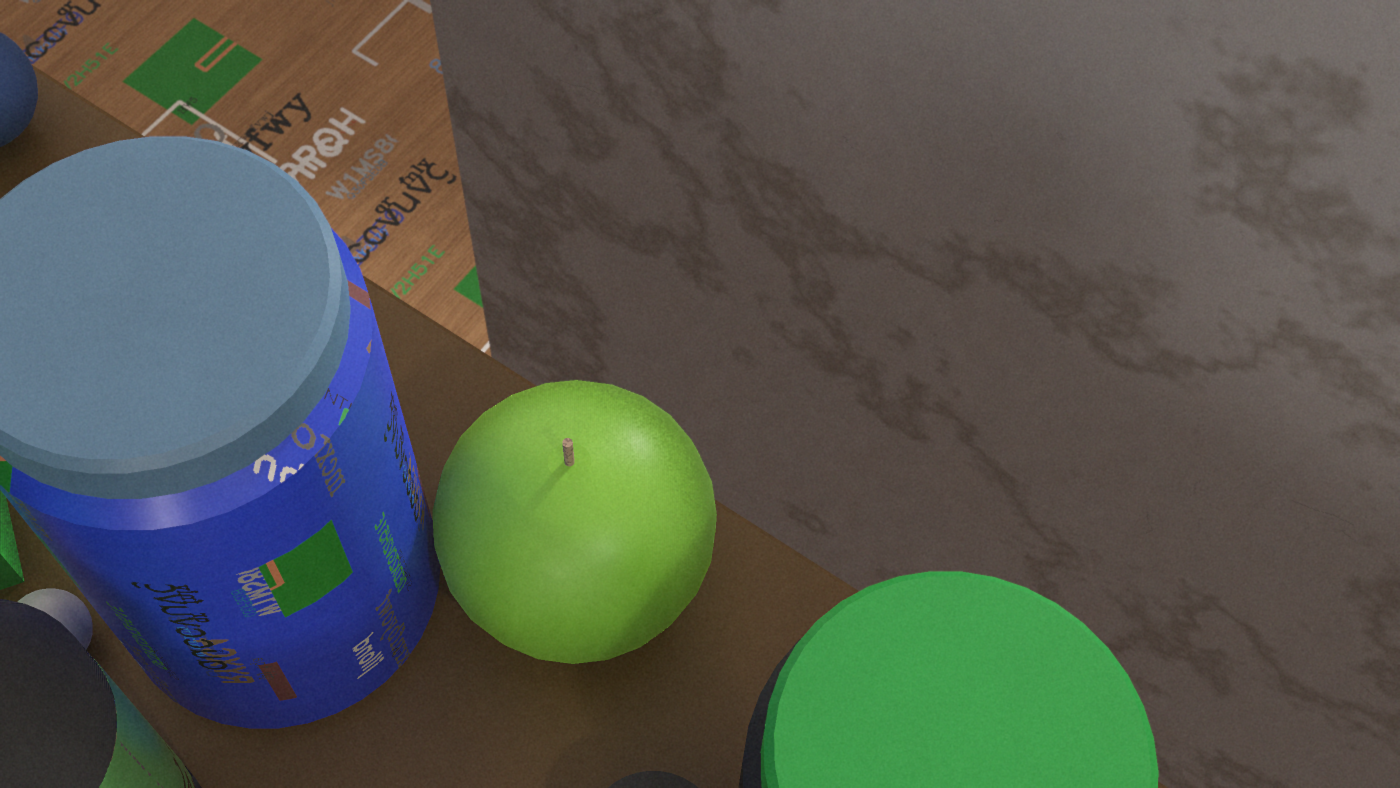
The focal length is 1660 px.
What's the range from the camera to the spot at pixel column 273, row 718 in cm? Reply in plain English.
The distance between the lens and the spot at pixel column 273, row 718 is 42.6 cm.
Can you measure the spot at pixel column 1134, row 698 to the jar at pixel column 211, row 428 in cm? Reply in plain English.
The segment joining the spot at pixel column 1134, row 698 and the jar at pixel column 211, row 428 has a length of 19.2 cm.
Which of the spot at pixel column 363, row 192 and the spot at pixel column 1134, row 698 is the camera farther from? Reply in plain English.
Between the spot at pixel column 363, row 192 and the spot at pixel column 1134, row 698, the one lying at greater depth is the spot at pixel column 363, row 192.
